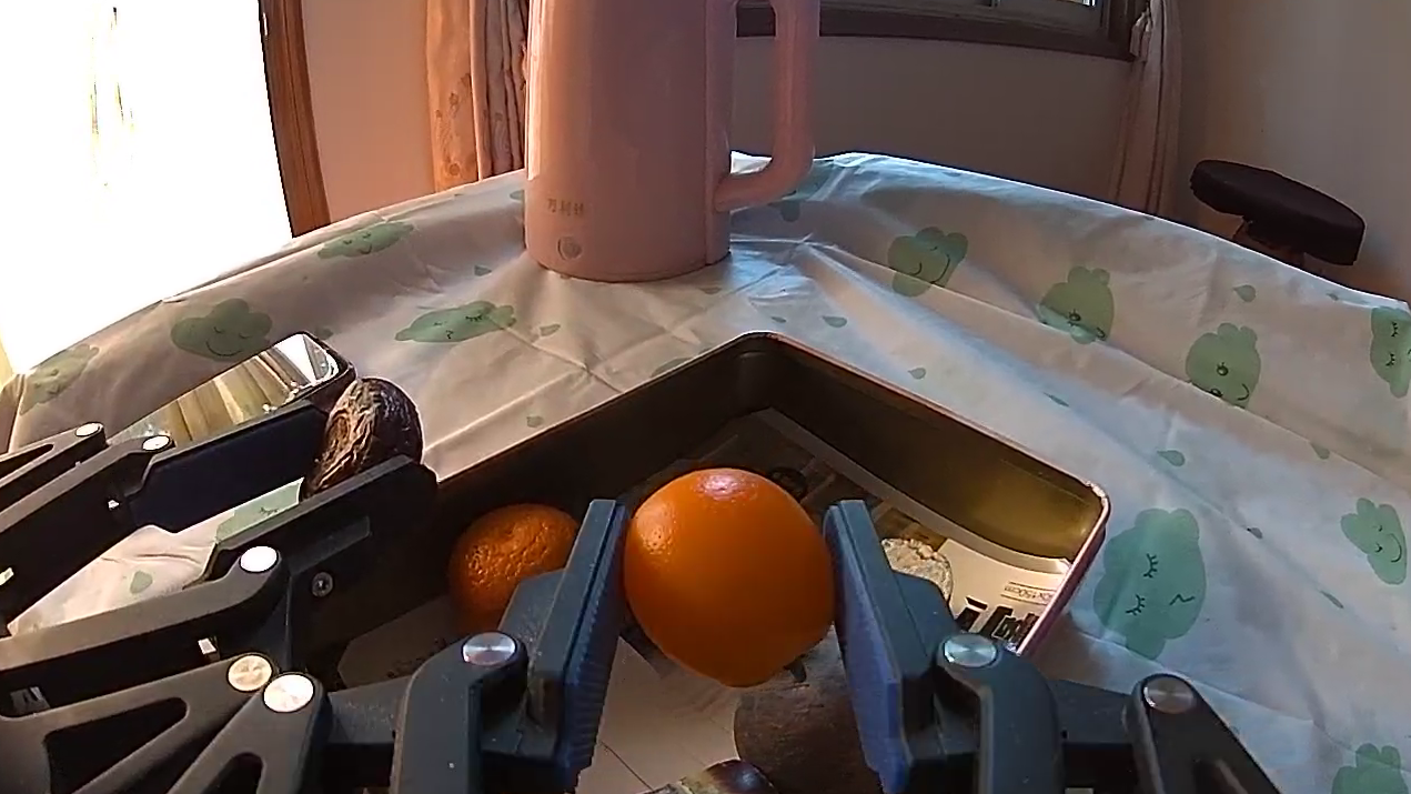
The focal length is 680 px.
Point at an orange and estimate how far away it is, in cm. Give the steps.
Position in the image: (723, 561)
Opposite edges: (646, 633), (808, 514)
Span in the image = sqrt((808 - 646)**2 + (633 - 514)**2) = 201 px
Physical span ~ 3.3 cm
Depth = focal length * physical span / span in the image = 680 * 3.3 / 201 = 11.2 cm
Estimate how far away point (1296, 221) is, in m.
1.34
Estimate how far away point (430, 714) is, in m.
0.06
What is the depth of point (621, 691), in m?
0.17
